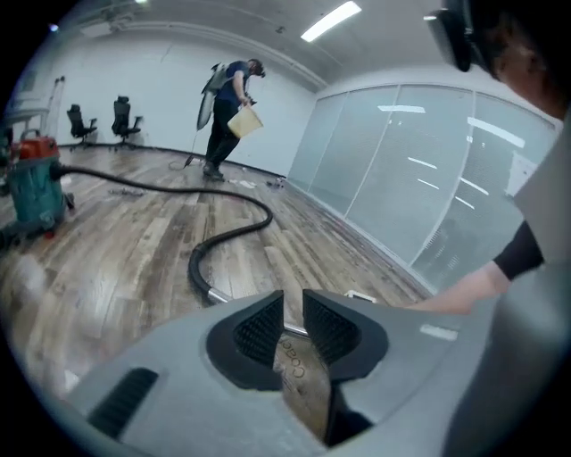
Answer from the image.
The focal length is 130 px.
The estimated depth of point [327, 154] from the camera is 227cm.
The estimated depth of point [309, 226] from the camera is 118cm.
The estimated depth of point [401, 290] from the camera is 83cm.
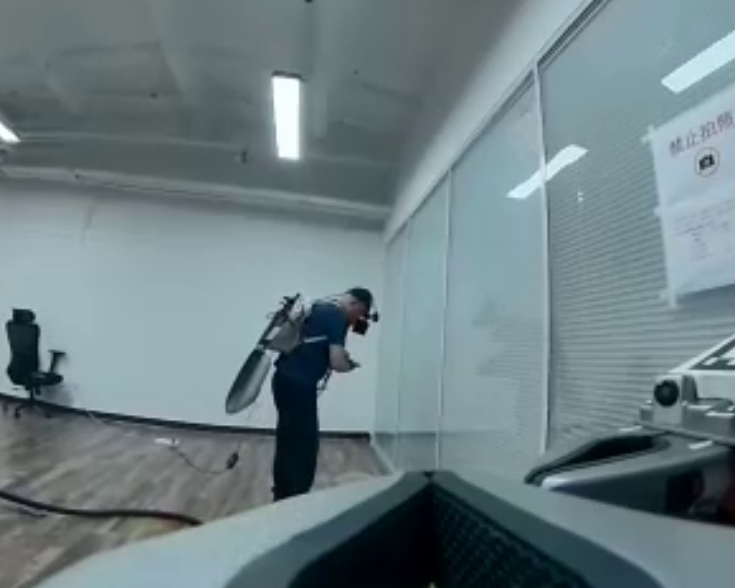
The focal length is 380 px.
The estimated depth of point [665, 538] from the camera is 6cm.
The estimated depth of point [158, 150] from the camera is 405cm.
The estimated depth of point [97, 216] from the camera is 405cm.
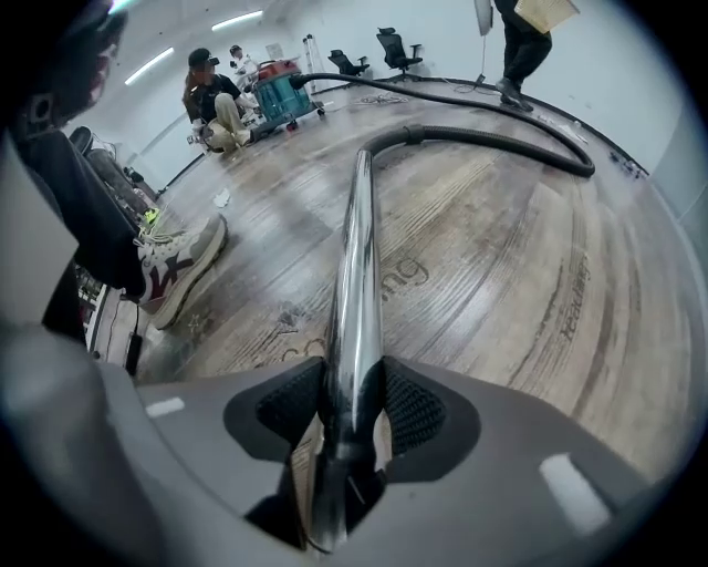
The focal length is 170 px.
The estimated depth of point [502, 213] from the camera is 20cm.
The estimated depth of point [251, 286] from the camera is 25cm.
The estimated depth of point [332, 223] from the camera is 27cm.
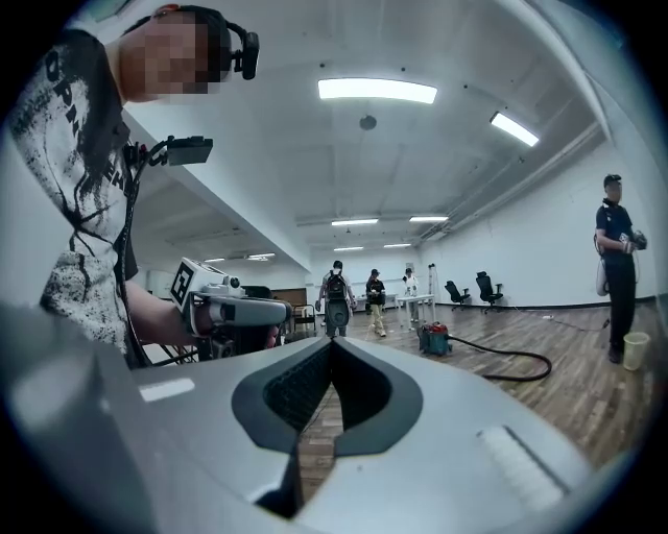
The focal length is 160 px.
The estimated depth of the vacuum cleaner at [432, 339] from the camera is 198cm.
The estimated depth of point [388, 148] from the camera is 259cm.
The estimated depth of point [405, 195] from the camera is 394cm.
